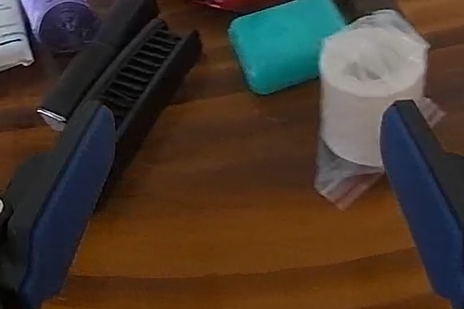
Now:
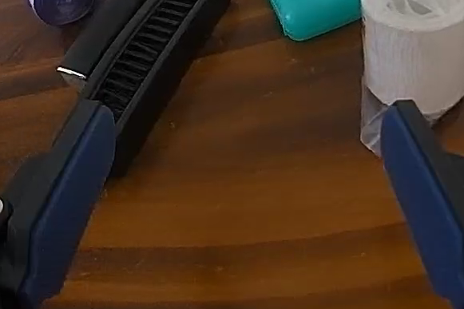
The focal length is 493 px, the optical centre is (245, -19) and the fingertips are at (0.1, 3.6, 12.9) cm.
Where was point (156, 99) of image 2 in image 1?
[133, 138]
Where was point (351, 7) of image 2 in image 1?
[312, 66]
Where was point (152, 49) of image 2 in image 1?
[128, 97]
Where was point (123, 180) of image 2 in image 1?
[101, 212]
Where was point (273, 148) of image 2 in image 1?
[238, 190]
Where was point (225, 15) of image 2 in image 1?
[195, 66]
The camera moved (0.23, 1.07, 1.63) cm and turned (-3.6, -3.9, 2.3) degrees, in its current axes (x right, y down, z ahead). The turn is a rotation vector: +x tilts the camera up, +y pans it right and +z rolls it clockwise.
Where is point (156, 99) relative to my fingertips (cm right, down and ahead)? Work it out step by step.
In image 1: (133, 138)
Lens distortion: too large to triangulate
Depth by eye ≈ 17.8 cm
Right of the camera ≈ -3.3 cm
Down from the camera ≈ 4.4 cm
Offset = (right, down, depth) − fingertips = (-3.3, 4.4, 17.8) − (0.1, 3.6, 12.9) = (-3.4, 0.8, 4.9) cm
Between the fingers? no
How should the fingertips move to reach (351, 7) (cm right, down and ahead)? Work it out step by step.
In image 1: (312, 66)
Lens distortion: small
Without the rotation = (312, 66) rotated by (3.6, 3.9, -2.3) degrees = (349, 32)
Disparity in y = 32 − 7 = 25 px
Pixels from centre = 32 − (-19) = 51 px
Depth = (focal length × move down − pixels from centre × move ahead) / disparity = (493 × 1.07 − 51 × 1.63) / 25 = (527.51 − 83.13) / 25 = 444.38 / 25 = 17.8 cm
Right of the camera = (x − centre x) × depth / focal length = (351 − 245) × 17.8 / 493 = 3.8 cm
Down from the camera = (y − centre y) × depth / focal length = (7 − (-19)) × 17.8 / 493 = 0.9 cm
Offset = (right, down, depth) − fingertips = (3.8, 0.9, 17.8) − (0.1, 3.6, 12.9) = (3.7, -2.7, 4.9) cm
Between the fingers? no
